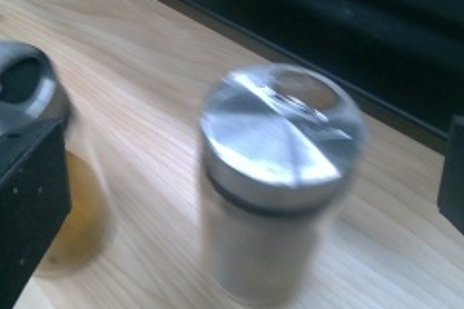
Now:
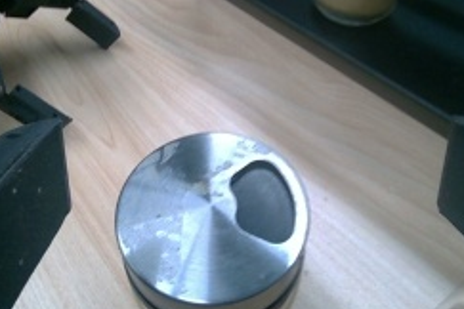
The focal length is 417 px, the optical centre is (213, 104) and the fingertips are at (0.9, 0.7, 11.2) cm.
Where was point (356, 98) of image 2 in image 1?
[204, 39]
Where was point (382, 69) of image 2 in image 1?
[225, 12]
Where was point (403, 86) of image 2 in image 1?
[242, 24]
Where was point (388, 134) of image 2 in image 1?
[229, 65]
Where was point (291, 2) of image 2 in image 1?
out of view
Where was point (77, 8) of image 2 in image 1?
out of view
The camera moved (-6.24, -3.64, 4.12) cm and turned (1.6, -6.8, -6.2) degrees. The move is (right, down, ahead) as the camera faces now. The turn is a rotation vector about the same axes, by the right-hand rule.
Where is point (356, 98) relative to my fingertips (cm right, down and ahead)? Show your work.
Same point in image 1: (204, 39)
Lens distortion: small
Corrected for the turn = (204, 39) rotated by (-1.6, 6.8, 6.2) degrees = (260, 53)
Parallax in x = 260 − 356 = -96 px
Pixels from centre = 260 − 213 = 47 px
Depth = (focal length × move right − pixels from centre × move ahead) / parallax = (417 × (-6.24) − 47 × 4.12) / (-96) = (-2602.08 − 193.64) / (-96) = -2795.72 / (-96) = 29.1 cm
Right of the camera = (x − centre x) × depth / focal length = (356 − 213) × 29.1 / 417 = 10.0 cm
Down from the camera = (y − centre y) × depth / focal length = (98 − 104) × 29.1 / 417 = -0.4 cm
Offset = (right, down, depth) − fingertips = (10.0, -0.4, 29.1) − (0.9, 0.7, 11.2) = (9.1, -1.1, 17.9) cm
Would the fingertips close on that exact spot? no
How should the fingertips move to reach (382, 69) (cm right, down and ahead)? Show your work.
Same point in image 1: (225, 12)
Lens distortion: small
Corrected for the turn = (225, 12) rotated by (-1.6, 6.8, 6.2) degrees = (284, 28)
Parallax in x = 284 − 382 = -98 px
Pixels from centre = 284 − 213 = 71 px
Depth = (focal length × move right − pixels from centre × move ahead) / parallax = (417 × (-6.24) − 71 × 4.12) / (-98) = (-2602.08 − 292.52) / (-98) = -2894.6 / (-98) = 29.5 cm
Right of the camera = (x − centre x) × depth / focal length = (382 − 213) × 29.5 / 417 = 12.0 cm
Down from the camera = (y − centre y) × depth / focal length = (69 − 104) × 29.5 / 417 = -2.5 cm
Offset = (right, down, depth) − fingertips = (12.0, -2.5, 29.5) − (0.9, 0.7, 11.2) = (11.1, -3.2, 18.3) cm
Would the fingertips close on that exact spot? no
